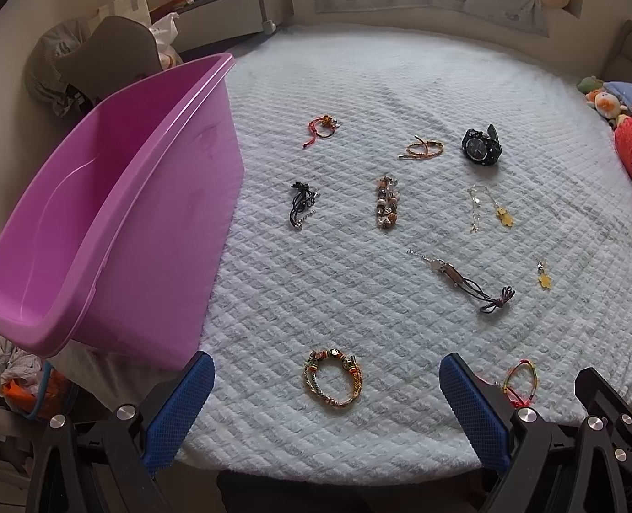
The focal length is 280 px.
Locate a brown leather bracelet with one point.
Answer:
(462,280)

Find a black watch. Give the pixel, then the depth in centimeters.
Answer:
(482, 147), 36.4 centimeters

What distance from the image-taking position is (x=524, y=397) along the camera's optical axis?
20.0 centimetres

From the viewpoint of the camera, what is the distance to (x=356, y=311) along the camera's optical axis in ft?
0.897

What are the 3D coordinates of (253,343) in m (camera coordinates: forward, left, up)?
(0.264, 0.062, -0.086)

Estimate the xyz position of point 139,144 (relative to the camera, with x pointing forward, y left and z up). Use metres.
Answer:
(0.361, 0.284, 0.185)

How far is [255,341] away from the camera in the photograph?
26.5cm

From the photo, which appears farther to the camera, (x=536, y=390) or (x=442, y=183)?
(x=442, y=183)

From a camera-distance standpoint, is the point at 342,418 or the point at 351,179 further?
the point at 351,179

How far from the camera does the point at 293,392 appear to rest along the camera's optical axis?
23.7 cm

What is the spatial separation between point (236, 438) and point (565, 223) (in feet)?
1.715

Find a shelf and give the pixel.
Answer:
(235, 11)

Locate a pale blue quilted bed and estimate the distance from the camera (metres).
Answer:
[373, 84], 0.538 metres

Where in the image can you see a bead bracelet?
(385, 203)

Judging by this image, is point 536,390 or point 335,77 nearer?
point 536,390

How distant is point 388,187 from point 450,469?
0.339 m

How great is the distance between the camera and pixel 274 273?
0.304 metres

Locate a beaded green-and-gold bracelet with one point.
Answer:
(333, 377)

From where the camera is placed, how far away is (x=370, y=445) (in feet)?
0.667

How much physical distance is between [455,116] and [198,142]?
0.475 meters

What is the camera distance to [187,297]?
9.51 inches

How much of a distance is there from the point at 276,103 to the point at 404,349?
52.4 centimetres

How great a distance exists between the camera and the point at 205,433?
0.214m
